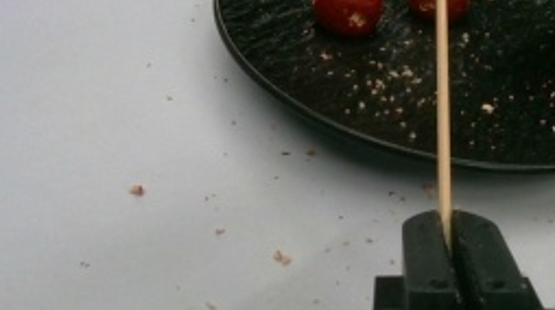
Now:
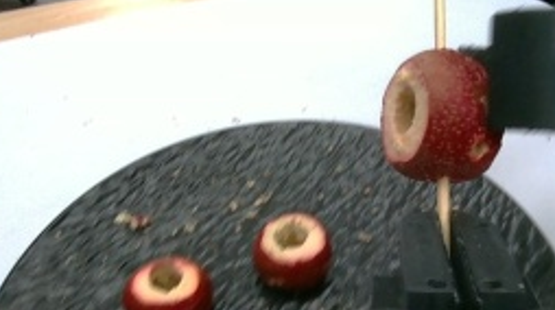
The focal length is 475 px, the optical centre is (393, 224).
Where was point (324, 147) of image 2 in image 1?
out of view
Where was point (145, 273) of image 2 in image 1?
out of view
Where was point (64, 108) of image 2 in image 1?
out of view
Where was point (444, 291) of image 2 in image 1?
on the gripper
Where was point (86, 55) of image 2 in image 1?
out of view
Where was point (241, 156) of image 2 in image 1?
out of view
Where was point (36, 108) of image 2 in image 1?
out of view
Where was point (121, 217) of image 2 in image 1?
out of view
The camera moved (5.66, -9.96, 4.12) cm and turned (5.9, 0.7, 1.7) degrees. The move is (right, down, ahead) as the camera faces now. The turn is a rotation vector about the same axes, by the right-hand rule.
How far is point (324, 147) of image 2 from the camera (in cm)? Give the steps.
Same point in image 1: out of view, so can't triangulate
Estimated depth ≈ 24.2 cm
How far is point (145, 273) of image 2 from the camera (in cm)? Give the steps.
Same point in image 1: out of view, so can't triangulate
Estimated depth ≈ 16.5 cm
